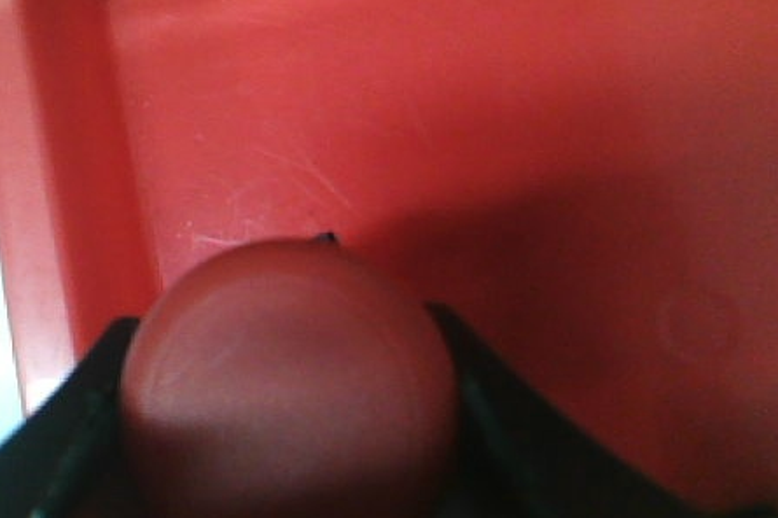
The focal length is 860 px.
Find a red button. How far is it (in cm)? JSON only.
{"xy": [287, 401], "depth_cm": 8.5}
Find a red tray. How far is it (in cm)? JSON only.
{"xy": [560, 97], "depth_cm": 19.4}
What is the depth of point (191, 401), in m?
0.085
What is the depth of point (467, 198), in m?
0.191
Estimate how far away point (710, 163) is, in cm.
18.8
